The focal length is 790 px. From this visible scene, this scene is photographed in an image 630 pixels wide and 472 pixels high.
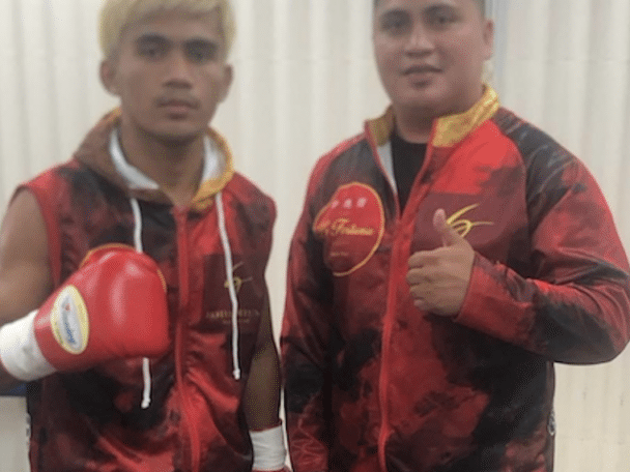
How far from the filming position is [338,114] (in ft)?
6.35

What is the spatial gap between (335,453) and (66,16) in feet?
3.41

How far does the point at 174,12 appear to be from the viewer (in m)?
0.97

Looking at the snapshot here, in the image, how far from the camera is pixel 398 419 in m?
1.16

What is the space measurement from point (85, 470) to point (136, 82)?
1.72ft

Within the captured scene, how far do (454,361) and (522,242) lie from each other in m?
0.20

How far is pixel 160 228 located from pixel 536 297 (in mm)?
510

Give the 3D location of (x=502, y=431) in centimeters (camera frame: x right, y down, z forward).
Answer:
(27, 28, 113)

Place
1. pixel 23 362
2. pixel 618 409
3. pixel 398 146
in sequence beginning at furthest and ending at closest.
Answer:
pixel 618 409 > pixel 398 146 > pixel 23 362

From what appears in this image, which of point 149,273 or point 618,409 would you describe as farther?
point 618,409

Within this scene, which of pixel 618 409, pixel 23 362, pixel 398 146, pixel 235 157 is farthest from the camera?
pixel 618 409

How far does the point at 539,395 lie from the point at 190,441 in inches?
20.0

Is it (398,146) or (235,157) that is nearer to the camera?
(398,146)

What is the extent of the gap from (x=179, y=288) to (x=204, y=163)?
176mm

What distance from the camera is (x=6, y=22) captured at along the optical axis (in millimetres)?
1736

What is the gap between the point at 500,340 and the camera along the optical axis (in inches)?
43.9

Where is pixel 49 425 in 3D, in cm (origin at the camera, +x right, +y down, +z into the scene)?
(-36, 26, 108)

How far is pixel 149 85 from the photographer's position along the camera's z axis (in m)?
0.97

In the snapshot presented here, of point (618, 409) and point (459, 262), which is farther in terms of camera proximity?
point (618, 409)

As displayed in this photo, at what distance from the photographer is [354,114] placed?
1937 mm

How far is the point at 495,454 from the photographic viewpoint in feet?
3.72

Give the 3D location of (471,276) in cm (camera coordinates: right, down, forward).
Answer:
(21, 5, 103)

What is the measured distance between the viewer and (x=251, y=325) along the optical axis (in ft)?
3.71
